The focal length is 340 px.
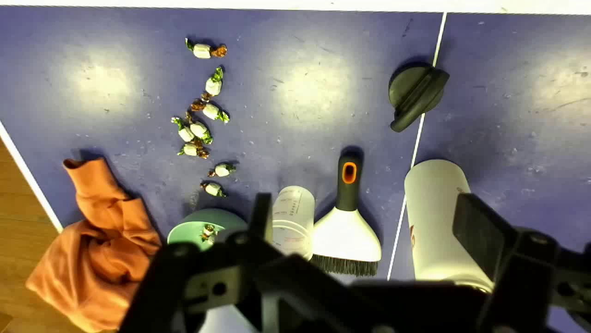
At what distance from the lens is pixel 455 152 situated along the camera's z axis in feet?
1.665

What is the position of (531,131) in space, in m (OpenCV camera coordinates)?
(0.322, -0.049, 0.469)

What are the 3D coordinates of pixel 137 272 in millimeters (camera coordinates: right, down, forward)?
(-332, 217, 701)

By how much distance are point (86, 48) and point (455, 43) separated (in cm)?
52.6

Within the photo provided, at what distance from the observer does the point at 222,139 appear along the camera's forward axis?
561 mm

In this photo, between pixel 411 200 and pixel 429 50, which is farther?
pixel 411 200

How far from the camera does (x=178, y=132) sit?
564 mm

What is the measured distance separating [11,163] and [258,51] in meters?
2.159

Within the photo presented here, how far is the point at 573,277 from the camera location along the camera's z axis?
0.364ft

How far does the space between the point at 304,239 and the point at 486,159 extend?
0.298 meters

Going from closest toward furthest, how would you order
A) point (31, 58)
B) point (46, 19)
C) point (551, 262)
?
point (551, 262) → point (46, 19) → point (31, 58)

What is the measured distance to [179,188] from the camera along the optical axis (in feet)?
2.114

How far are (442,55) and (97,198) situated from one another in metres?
0.653

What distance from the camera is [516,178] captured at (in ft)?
1.685

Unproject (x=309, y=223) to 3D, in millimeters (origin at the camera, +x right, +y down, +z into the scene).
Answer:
(18, 91, 546)

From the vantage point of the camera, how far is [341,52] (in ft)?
1.483

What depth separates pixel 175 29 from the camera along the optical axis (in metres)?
0.475

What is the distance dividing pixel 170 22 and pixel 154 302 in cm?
47.2

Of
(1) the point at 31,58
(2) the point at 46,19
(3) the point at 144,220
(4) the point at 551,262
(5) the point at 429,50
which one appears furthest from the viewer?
(3) the point at 144,220

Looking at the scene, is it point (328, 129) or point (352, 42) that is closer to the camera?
point (352, 42)

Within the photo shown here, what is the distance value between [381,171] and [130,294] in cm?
56.9

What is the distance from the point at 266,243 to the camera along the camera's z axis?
113 mm

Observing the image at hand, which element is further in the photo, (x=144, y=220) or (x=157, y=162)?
(x=144, y=220)
